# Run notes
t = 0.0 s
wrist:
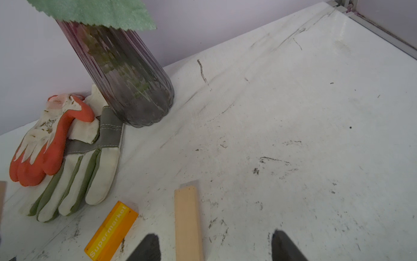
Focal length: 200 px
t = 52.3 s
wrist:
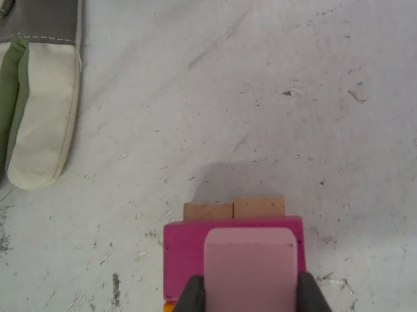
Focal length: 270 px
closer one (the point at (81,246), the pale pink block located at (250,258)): the pale pink block located at (250,258)
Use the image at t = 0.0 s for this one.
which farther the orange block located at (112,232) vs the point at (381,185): the orange block located at (112,232)
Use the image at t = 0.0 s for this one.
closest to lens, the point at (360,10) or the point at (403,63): the point at (403,63)
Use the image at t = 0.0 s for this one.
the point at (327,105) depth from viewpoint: 265 millimeters
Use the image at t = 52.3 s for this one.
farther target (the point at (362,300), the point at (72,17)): the point at (72,17)
